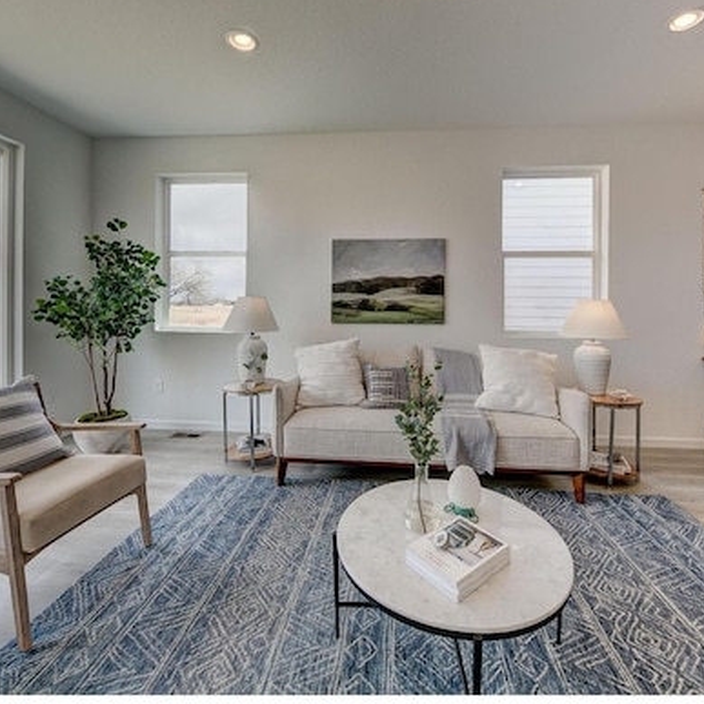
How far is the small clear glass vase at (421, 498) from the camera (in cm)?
153.0
